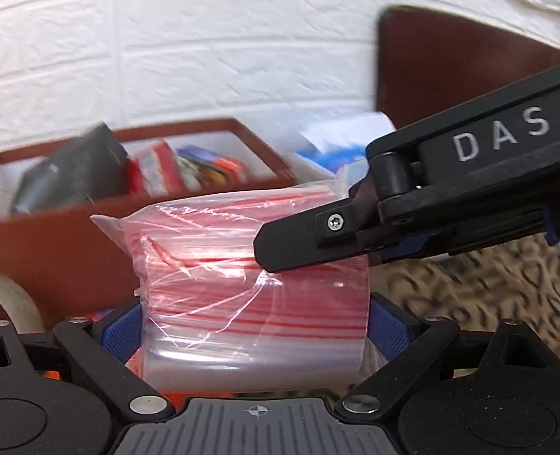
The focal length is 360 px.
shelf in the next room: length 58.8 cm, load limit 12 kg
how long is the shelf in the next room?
58.8 cm
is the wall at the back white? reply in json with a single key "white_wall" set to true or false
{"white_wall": true}
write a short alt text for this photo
a black robot gripper with a shiny wrapped packet in front of a brown box and a white wall.
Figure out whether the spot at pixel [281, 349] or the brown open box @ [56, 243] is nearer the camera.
The spot at pixel [281, 349].
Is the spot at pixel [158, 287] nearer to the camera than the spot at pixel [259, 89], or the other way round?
The spot at pixel [158, 287].
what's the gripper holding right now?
a red and white plastic-wrapped packet
